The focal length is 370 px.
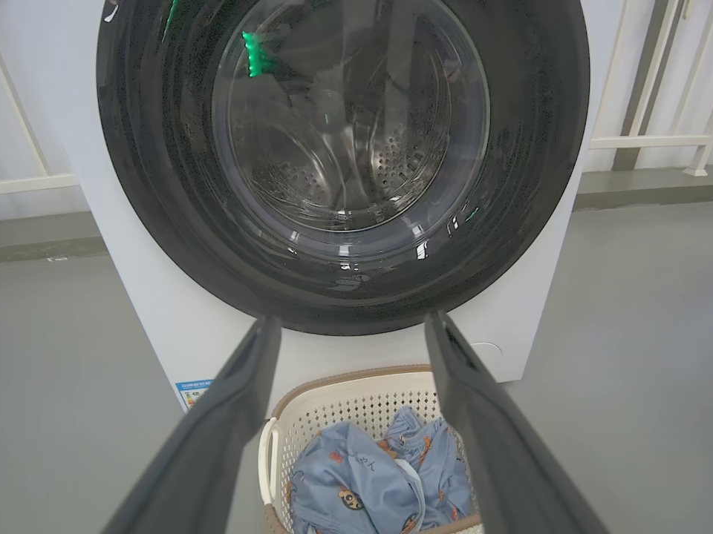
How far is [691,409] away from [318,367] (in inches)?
24.91

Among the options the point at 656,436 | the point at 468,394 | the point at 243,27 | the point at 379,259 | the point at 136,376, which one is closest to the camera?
the point at 468,394

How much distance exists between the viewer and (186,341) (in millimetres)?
496

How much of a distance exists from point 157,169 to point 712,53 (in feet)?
6.071

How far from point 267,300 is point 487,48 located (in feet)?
1.180

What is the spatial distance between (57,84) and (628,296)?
1112 mm

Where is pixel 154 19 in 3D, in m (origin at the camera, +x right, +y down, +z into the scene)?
(-0.167, -0.206, 0.294)

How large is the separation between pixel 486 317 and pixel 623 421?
0.297 metres

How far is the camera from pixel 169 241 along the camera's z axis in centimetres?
39.0

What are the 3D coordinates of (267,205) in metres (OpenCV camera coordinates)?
(-0.108, -0.073, 0.445)

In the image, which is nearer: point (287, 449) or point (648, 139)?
point (287, 449)

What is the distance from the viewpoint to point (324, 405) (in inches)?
21.37

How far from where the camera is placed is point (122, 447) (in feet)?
1.948

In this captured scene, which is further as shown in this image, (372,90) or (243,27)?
(372,90)

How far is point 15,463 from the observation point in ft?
1.880

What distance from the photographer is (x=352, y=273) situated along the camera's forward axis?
0.461 m

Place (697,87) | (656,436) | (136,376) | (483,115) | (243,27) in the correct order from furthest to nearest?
(697,87)
(136,376)
(656,436)
(483,115)
(243,27)

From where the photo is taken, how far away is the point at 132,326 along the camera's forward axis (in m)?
0.860

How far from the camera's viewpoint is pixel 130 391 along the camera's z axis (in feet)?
2.287

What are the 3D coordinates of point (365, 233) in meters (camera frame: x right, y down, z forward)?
(0.013, -0.043, 0.491)

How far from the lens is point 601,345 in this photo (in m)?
0.735

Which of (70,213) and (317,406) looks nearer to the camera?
(317,406)

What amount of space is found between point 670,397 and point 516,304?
35.8cm
